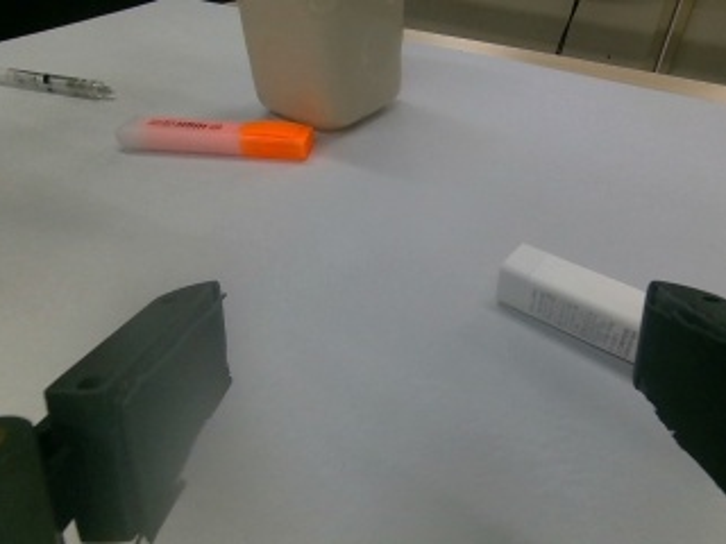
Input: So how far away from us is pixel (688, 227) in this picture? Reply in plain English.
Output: From the viewpoint of this photo, pixel (688, 227) is 230 mm away.
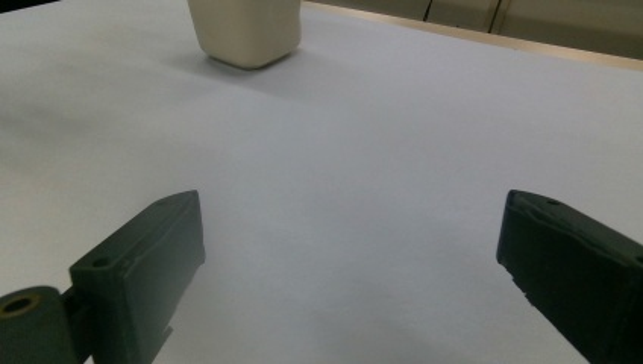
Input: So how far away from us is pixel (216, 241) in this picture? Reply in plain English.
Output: From the viewpoint of this photo, pixel (216, 241) is 162 mm away.
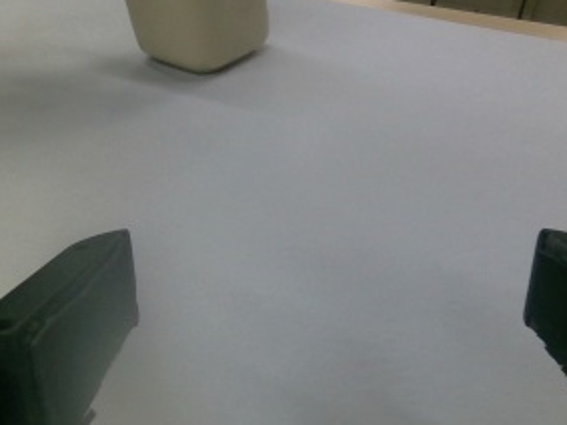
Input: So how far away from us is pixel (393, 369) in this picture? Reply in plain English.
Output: From the viewpoint of this photo, pixel (393, 369) is 140 mm away.
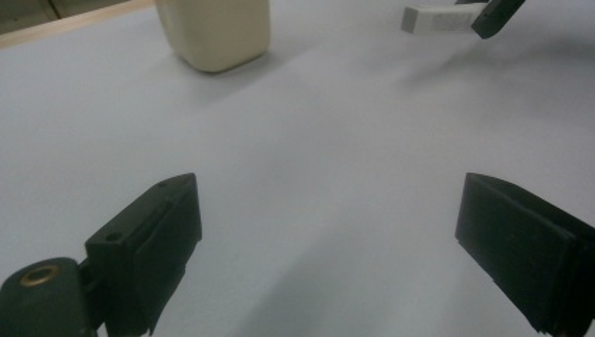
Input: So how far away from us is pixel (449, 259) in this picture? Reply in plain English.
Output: From the viewpoint of this photo, pixel (449, 259) is 156 mm away.
